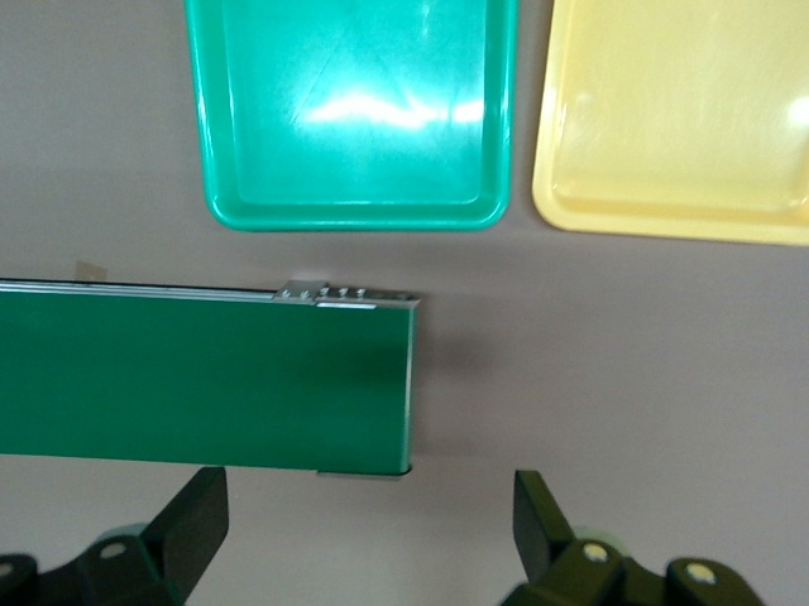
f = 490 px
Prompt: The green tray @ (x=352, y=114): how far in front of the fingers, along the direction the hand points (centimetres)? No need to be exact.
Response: 27 cm in the pointing direction.

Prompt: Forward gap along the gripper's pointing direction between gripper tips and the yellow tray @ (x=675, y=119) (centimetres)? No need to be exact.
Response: Looks like 26 cm.

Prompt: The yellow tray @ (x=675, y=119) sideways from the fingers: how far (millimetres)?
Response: Maybe 234 mm right.

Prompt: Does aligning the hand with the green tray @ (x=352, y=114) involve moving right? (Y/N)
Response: N

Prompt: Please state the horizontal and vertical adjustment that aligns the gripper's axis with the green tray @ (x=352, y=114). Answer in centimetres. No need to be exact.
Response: Shift 3 cm left and 19 cm up.

